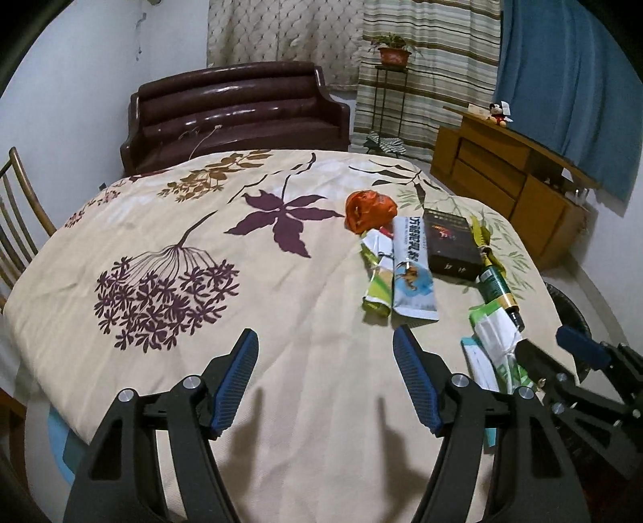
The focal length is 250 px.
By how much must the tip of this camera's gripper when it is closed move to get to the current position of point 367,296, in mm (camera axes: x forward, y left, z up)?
(40, -30, 17)

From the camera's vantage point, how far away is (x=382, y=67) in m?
1.566

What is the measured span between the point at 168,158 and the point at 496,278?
73.49 inches

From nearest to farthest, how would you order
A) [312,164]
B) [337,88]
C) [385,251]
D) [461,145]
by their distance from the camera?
[385,251]
[312,164]
[461,145]
[337,88]

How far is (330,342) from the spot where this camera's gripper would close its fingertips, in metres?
0.034

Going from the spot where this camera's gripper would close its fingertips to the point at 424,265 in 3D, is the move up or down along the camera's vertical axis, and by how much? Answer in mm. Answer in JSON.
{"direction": "up", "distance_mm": 39}

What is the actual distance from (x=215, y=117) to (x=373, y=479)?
7.678 ft

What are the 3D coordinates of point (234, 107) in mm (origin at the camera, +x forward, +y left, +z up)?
(1766, 823, 1473)

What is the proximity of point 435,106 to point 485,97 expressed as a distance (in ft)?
1.748

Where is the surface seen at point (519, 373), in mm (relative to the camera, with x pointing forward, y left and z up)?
(116, -131, -69)

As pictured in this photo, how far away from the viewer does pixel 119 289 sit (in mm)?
177

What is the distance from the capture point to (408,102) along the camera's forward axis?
1.869m

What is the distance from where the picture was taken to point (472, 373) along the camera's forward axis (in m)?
0.140

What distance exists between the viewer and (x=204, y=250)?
220 mm

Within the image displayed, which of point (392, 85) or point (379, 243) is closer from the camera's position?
point (379, 243)

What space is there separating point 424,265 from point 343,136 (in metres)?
2.075

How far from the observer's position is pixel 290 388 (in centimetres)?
13.6

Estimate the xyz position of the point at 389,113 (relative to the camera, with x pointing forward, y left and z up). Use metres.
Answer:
(1.960, -0.613, 1.500)

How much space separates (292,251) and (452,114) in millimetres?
2460

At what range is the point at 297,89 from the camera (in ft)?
6.322

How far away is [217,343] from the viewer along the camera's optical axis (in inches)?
6.01

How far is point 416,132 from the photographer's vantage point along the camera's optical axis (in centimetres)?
203.2

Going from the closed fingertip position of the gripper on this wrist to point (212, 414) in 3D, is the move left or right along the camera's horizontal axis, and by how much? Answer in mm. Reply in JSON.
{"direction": "left", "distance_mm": 34}

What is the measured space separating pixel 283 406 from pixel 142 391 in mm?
100

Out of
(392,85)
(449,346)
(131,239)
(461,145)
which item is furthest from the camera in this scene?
(392,85)

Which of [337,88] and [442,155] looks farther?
[337,88]

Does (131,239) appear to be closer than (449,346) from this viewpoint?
No
